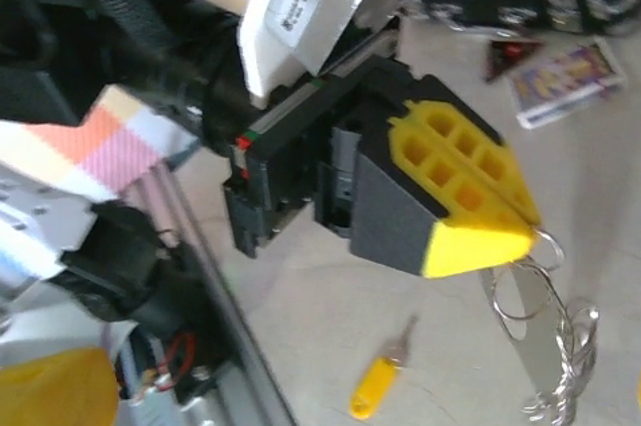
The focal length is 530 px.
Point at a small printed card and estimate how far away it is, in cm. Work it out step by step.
Location: (565, 75)
Edge pixels: (515, 103), (613, 56)
Apparent span = √((613 − 515)² + (103 − 56)²) = 109 px
True span ≈ 8.8 cm
Distance = focal length × true span ÷ apparent span = 530 × 8.8 ÷ 109 = 42.8 cm
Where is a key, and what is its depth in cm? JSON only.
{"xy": [377, 383], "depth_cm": 38.4}
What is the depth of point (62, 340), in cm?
62.3
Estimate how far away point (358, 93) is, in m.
0.189
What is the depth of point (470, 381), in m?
0.356
